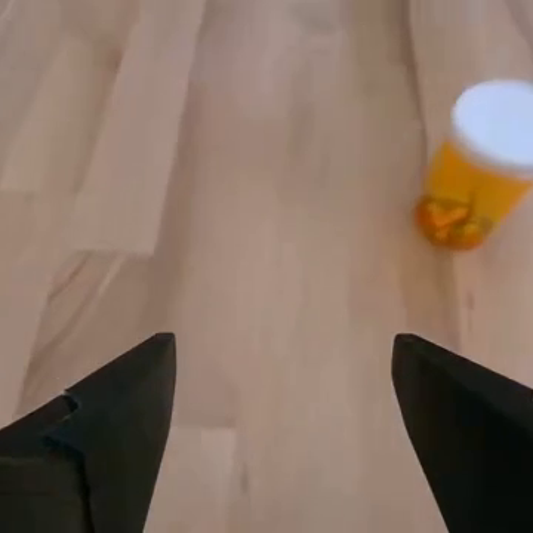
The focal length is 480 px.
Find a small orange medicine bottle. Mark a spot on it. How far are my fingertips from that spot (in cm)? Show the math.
Where the fingertips would meet: at (292, 352), depth ≈ 10.9 cm
Small orange medicine bottle: at (513, 133), depth ≈ 18.3 cm
Ahead = object depth − fingertip depth = 18.3 − 10.9 = 7.4 cm
Right of the fingertips ≈ 9.2 cm
Down from the fingertips ≈ -7.1 cm
Distance = √(ahead² + right² + down²) = √(7.4² + 9.2² + (-7.1)²) = 13.8 cm
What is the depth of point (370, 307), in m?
0.219
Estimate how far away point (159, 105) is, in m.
0.283
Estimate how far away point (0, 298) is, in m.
0.224
